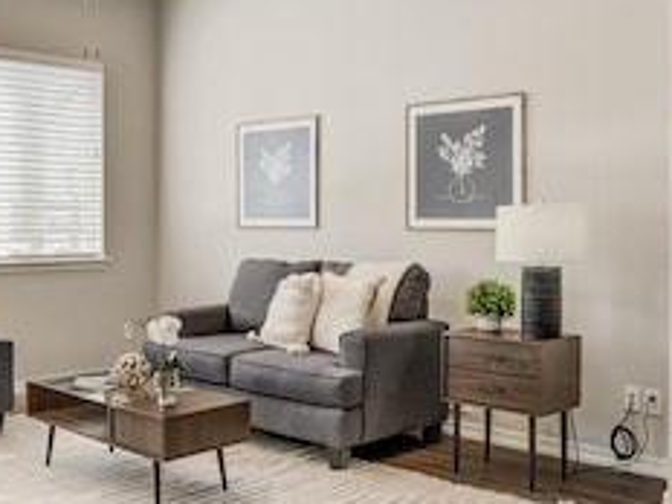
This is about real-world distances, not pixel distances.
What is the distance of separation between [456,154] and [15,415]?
3.09 m

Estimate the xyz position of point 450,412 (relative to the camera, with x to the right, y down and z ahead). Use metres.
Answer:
(0.61, 0.91, 5.41)

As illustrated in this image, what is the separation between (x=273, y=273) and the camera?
225 inches

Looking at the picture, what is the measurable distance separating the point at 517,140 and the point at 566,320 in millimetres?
990

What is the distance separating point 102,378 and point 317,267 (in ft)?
5.23

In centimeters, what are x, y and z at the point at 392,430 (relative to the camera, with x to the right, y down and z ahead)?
(25, 91, 479)

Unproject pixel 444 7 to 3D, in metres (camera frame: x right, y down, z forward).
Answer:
(0.60, -1.44, 5.45)

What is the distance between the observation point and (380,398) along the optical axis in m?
4.68

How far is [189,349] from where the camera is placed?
17.0ft

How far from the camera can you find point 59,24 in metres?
6.36

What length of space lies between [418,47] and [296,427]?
7.93 ft

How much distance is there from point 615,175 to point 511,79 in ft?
2.57

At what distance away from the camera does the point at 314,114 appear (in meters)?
6.12

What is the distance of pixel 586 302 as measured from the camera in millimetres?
4991

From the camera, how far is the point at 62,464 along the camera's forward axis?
433 centimetres

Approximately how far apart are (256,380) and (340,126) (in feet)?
6.46

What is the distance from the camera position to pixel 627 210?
15.9ft

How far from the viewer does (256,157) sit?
6.44 m
